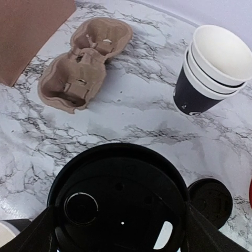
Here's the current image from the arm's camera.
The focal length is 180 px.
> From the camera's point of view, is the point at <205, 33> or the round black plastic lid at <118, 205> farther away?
point at <205, 33>
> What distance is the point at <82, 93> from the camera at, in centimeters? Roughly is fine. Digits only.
31
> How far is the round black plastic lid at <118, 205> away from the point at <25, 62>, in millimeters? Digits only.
353
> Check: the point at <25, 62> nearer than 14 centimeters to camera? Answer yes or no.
no
